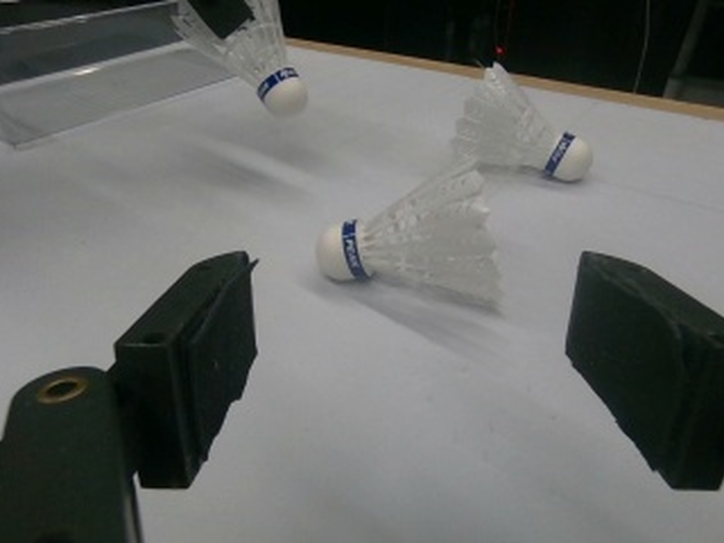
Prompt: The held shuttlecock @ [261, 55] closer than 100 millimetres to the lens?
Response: No

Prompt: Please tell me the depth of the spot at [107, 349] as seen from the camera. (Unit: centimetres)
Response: 19.7 centimetres

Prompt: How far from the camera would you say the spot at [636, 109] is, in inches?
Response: 15.2 inches

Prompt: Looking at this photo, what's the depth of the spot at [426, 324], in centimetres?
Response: 20.1 centimetres

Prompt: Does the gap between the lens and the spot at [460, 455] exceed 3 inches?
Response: Yes

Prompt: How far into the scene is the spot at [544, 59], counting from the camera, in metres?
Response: 1.646 metres

